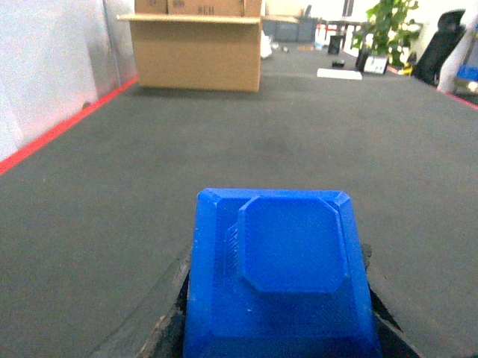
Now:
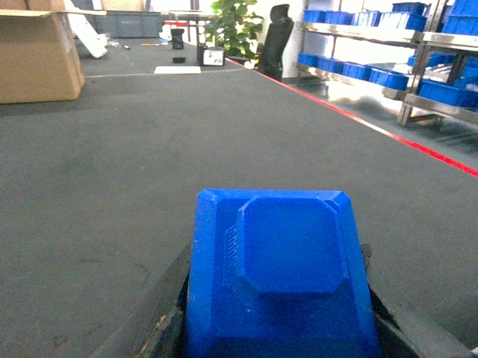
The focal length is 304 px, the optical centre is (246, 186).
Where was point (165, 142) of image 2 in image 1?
[343, 137]
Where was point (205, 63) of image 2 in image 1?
[365, 69]
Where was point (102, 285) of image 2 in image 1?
hidden
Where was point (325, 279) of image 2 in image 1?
on the gripper
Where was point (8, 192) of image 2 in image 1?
[230, 156]
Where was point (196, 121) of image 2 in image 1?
[368, 123]
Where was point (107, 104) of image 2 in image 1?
[283, 99]
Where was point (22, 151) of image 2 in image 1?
[229, 127]
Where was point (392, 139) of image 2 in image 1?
out of view
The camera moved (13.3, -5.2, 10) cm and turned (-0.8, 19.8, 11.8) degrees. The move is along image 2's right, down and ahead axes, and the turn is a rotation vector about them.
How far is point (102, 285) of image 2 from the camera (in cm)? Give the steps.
Match in image 1: hidden, so can't triangulate
Depth by eye ≈ 34.4 cm
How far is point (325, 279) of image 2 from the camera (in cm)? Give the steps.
Match in image 1: it moves with the camera, so can't triangulate
Depth by eye ≈ 6.5 cm
